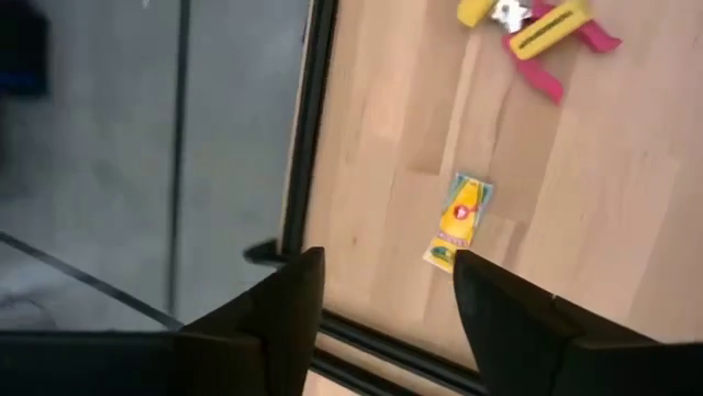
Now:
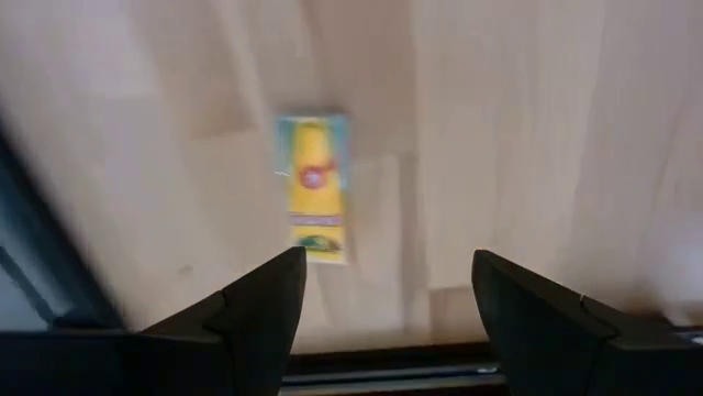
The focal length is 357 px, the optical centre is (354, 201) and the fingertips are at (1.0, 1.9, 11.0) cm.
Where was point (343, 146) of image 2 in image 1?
[486, 202]
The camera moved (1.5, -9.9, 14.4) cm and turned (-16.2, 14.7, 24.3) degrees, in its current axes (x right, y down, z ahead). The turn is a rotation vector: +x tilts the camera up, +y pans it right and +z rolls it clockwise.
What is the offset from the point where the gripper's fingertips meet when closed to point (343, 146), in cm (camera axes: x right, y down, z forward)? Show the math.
Same point in image 1: (486, 202)
Lens distortion: small
Corrected for the turn = (486, 202) rotated by (16.2, -14.7, -24.3) degrees = (363, 67)
Disparity in y = 67 - 146 = -79 px
Pixels from centre = 67 - 201 = -134 px
Depth = (focal length * move down - pixels from centre * move ahead) / disparity = (357 * (-9.9) - (-134) * 14.4) / (-79) = (-3534.3 - (-1929.6)) / (-79) = -1604.7 / (-79) = 20.3 cm
Right of the camera = (x - centre x) * depth / focal length = (343 - 354) * 20.3 / 357 = -0.6 cm
Down from the camera = (y - centre y) * depth / focal length = (146 - 201) * 20.3 / 357 = -3.1 cm
From the fingertips = (right, down, depth) - fingertips = (-0.6, -3.1, 20.3) - (1.0, 1.9, 11.0) = (-1.6, -5.0, 9.3) cm
If I closed now, would that point be between the fingertips? no
